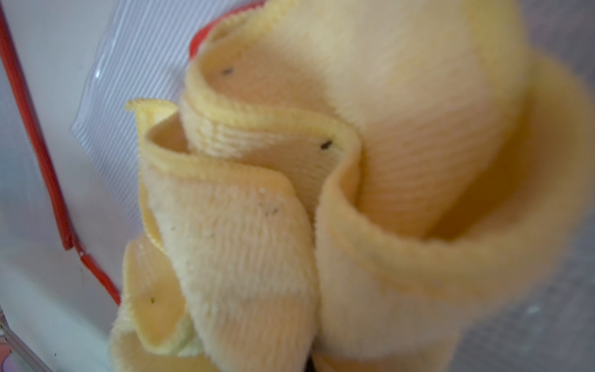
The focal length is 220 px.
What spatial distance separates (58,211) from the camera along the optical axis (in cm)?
17.6

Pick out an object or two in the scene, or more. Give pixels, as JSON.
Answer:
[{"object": "cloth", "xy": [356, 161]}]

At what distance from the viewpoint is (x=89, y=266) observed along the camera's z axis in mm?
181

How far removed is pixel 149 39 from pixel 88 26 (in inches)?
2.08

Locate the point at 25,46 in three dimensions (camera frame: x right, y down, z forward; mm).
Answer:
(-197, -95, 153)

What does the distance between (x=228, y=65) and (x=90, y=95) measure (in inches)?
5.31

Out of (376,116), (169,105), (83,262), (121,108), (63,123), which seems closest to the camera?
(376,116)

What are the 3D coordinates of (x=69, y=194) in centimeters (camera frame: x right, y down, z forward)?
(-18.5, 0.7, 17.2)

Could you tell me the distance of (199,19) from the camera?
9.1 centimetres

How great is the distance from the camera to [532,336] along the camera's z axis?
0.238 feet

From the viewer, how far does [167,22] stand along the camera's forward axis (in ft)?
0.323

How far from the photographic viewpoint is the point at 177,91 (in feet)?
0.342

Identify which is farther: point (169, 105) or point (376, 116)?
point (169, 105)

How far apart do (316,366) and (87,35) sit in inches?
7.58

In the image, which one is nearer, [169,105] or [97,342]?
[169,105]

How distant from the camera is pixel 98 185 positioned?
0.495 ft

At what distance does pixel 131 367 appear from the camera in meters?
0.074
